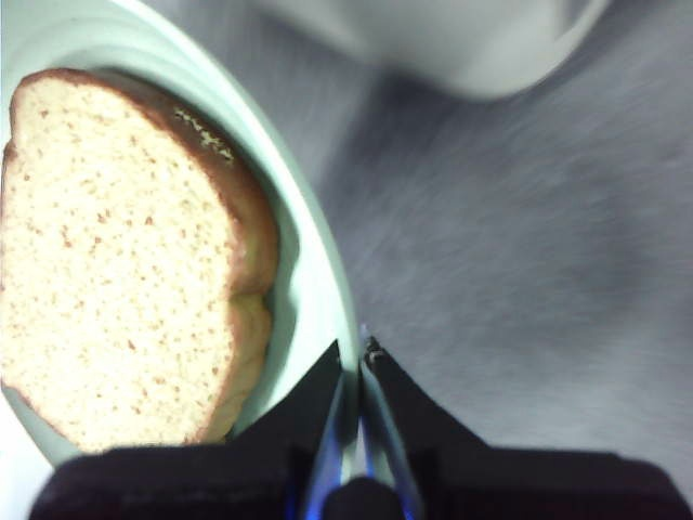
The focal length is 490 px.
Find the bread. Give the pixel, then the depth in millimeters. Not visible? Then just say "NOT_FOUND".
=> (120, 260), 160 mm
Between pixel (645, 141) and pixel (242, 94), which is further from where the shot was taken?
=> Looks like pixel (645, 141).
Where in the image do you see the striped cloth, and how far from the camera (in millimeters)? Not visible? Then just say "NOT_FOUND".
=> NOT_FOUND
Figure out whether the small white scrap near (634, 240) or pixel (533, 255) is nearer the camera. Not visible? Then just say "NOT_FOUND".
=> NOT_FOUND
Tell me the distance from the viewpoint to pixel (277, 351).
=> 160 mm.
